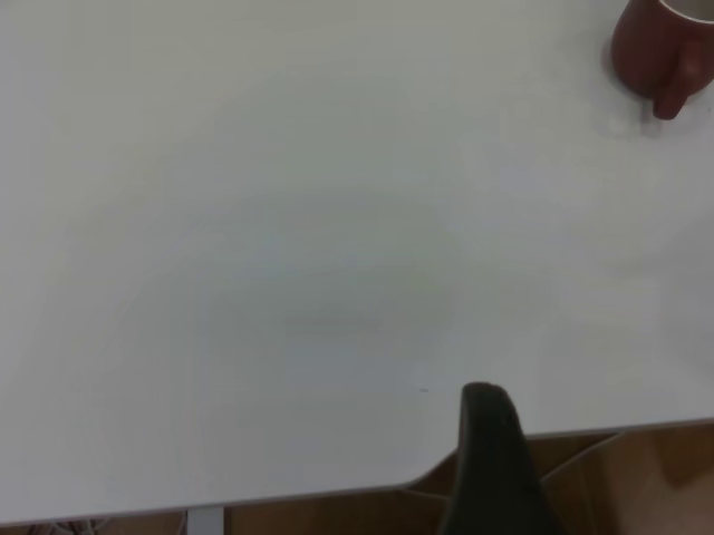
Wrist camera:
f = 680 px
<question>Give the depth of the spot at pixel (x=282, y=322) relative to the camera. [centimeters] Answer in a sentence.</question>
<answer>The spot at pixel (x=282, y=322) is at a depth of 49.4 cm.</answer>
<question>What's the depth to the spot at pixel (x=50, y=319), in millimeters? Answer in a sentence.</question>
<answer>Along the camera's viewing axis, the spot at pixel (x=50, y=319) is 493 mm out.</answer>
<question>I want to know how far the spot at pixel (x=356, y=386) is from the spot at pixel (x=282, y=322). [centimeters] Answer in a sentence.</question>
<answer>Taking depth into account, the spot at pixel (x=356, y=386) and the spot at pixel (x=282, y=322) are 7.1 cm apart.</answer>
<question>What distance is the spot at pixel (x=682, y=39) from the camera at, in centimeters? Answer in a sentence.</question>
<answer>The depth of the spot at pixel (x=682, y=39) is 51.4 cm.</answer>
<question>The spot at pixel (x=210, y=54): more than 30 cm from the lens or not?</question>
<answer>yes</answer>
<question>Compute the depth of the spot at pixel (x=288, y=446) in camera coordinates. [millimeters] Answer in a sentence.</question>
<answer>The range from the camera to the spot at pixel (x=288, y=446) is 455 mm.</answer>
